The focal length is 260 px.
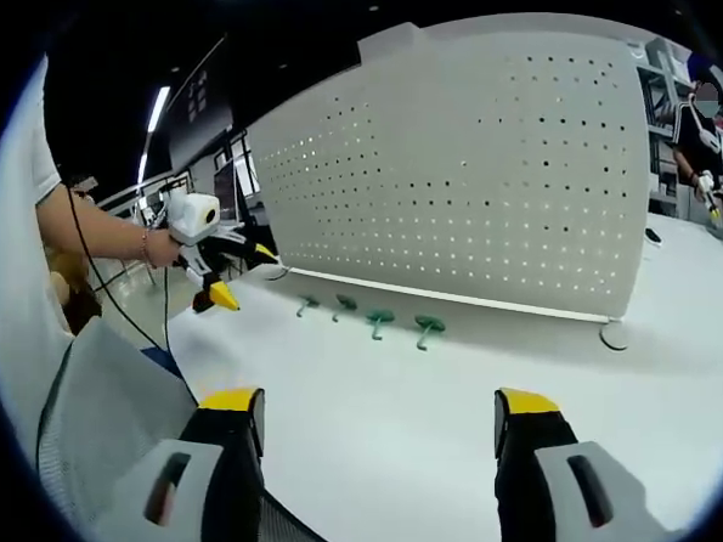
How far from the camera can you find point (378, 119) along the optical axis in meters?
0.319

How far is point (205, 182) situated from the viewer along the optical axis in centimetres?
423.4

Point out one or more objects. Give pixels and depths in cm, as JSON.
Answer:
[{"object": "smooth white table", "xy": [458, 423], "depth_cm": 19.7}]

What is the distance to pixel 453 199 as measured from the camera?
0.312 metres

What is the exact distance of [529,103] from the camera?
0.639ft

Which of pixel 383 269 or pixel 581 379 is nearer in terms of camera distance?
pixel 581 379

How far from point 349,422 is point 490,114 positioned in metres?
0.370

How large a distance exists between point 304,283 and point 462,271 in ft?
1.110

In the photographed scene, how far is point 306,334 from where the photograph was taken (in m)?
0.381

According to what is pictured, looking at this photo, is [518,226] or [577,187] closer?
[577,187]

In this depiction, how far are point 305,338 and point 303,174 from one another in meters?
0.299

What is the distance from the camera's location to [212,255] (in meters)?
0.381

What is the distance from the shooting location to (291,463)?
0.187 m

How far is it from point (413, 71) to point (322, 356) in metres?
0.397

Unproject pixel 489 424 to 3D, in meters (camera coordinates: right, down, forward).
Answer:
(0.116, 0.142, 0.185)

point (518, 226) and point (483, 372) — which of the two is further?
point (518, 226)

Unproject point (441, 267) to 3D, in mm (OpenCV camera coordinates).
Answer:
(119, -5, 371)

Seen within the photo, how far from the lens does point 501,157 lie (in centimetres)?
24.8
